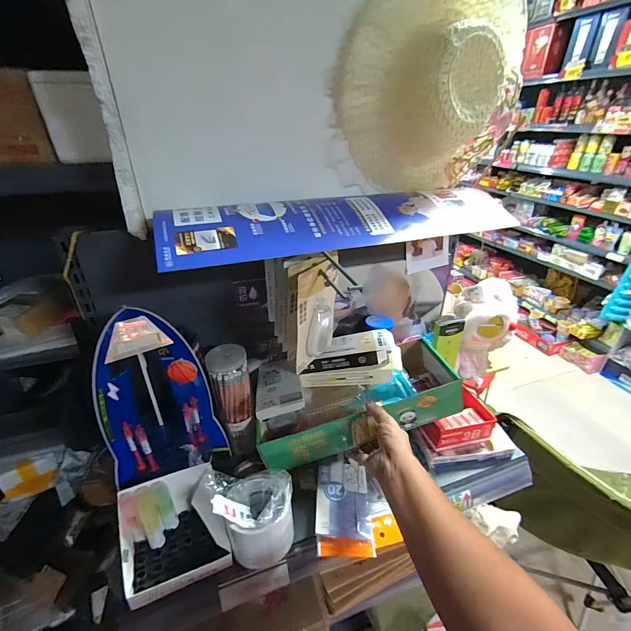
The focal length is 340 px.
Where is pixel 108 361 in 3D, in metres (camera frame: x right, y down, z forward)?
(-0.273, 0.061, 0.443)

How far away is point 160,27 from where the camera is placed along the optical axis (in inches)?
16.47

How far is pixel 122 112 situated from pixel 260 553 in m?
0.634

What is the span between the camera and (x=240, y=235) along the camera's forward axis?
43.0 cm

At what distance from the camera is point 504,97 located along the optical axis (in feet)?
1.893

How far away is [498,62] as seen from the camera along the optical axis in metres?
0.496

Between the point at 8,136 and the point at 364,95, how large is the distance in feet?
1.931

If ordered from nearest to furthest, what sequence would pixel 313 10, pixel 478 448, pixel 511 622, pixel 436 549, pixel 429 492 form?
pixel 511 622 < pixel 436 549 < pixel 429 492 < pixel 313 10 < pixel 478 448

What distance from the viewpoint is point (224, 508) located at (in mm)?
457

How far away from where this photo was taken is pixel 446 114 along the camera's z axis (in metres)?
0.486

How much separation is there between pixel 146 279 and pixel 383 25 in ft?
1.714

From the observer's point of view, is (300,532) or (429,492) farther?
(300,532)

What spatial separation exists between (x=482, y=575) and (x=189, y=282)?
551 mm

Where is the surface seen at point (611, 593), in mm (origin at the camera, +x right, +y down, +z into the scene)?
(896, 840, 1015)

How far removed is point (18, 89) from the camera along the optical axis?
1.745 ft

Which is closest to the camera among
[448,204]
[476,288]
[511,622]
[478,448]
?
[511,622]

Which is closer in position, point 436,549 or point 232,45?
point 436,549

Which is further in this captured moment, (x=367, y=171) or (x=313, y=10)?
(x=367, y=171)

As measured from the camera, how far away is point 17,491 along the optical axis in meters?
0.906

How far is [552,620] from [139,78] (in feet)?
2.308

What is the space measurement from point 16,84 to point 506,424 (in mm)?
1166

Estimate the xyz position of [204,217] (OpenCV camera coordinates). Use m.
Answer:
(-0.148, -0.131, 0.446)

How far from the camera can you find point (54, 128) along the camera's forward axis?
0.542 meters
